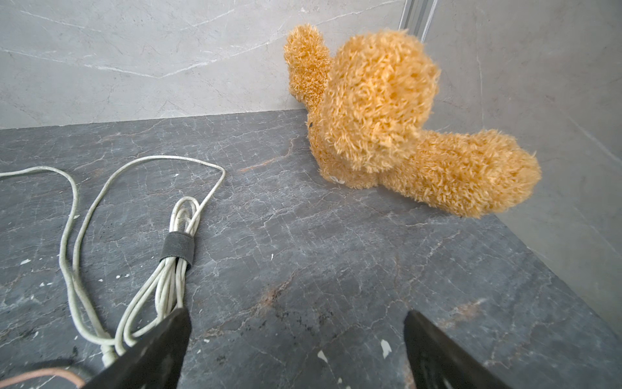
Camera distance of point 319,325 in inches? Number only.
6.5
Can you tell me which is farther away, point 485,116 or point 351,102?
point 485,116
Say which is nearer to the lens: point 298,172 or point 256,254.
point 256,254
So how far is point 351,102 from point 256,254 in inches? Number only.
5.8
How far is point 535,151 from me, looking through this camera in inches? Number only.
9.7
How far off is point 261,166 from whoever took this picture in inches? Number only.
11.6
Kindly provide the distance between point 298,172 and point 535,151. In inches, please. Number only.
10.8
